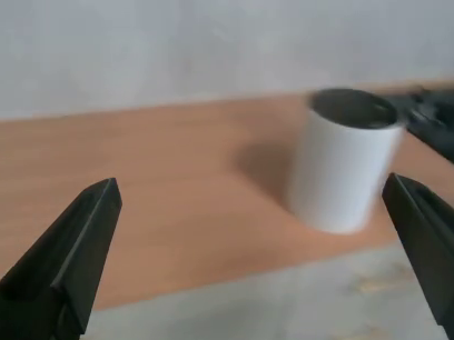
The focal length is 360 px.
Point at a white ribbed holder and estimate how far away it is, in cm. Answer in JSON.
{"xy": [347, 145], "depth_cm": 49.1}
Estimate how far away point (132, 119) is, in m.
0.86
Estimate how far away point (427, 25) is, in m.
1.06
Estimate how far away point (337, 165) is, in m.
0.52
